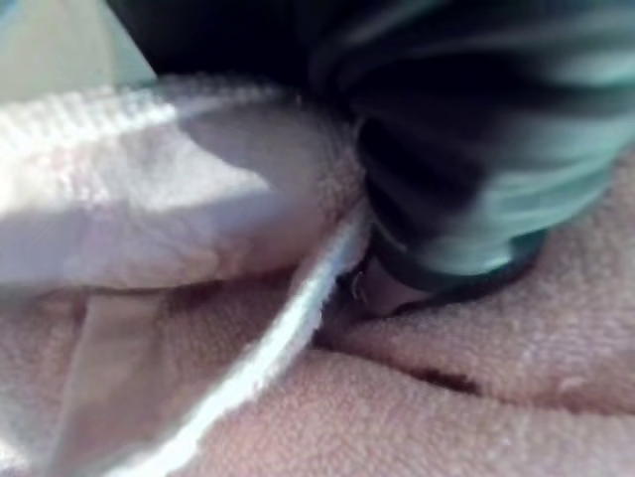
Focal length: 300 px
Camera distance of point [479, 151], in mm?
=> 58 mm
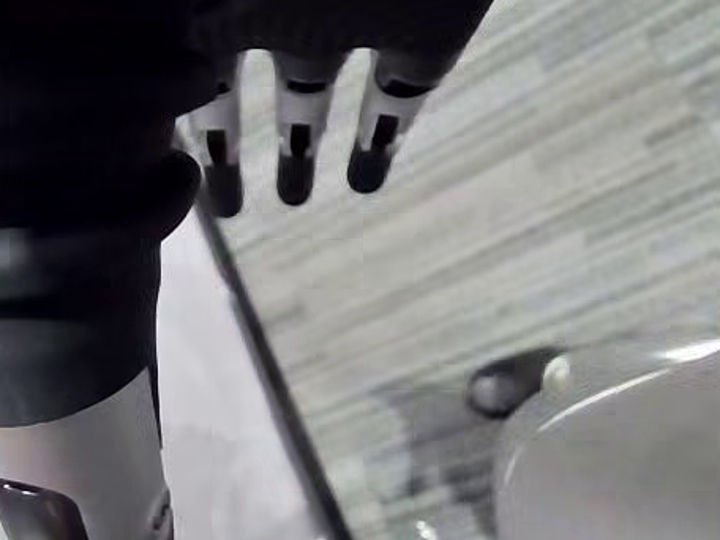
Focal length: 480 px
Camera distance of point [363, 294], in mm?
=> 583 mm
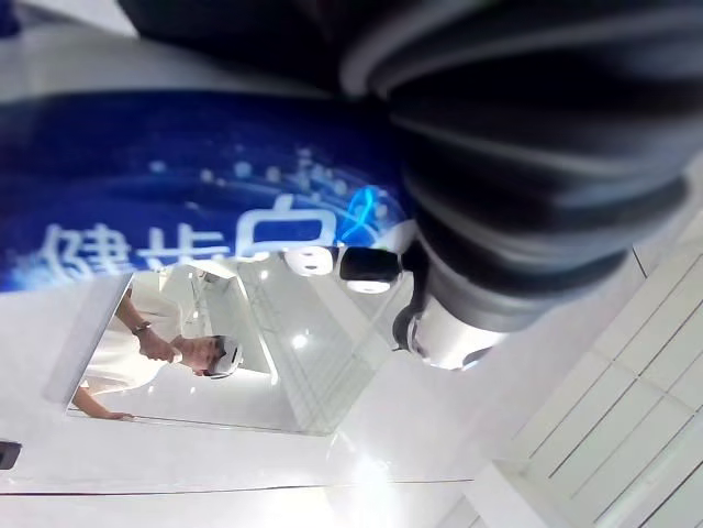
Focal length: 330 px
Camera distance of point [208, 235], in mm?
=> 86 mm
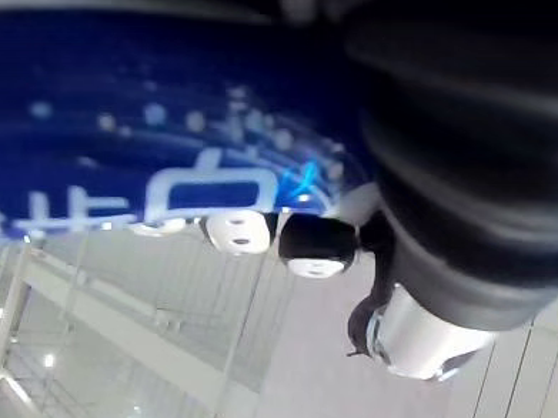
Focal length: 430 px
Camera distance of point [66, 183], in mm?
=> 78 mm
